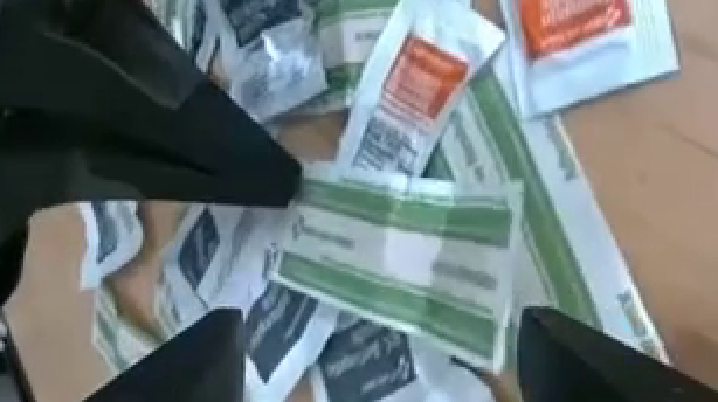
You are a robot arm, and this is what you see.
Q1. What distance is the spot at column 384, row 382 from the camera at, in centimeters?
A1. 18.0 cm

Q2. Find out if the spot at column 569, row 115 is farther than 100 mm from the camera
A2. Yes

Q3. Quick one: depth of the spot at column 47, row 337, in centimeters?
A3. 37.8 cm

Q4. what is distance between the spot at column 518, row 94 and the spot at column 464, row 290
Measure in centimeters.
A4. 4.2 cm

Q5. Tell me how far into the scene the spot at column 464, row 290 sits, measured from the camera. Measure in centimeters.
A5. 16.2 cm

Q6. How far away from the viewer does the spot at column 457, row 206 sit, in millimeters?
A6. 165 mm

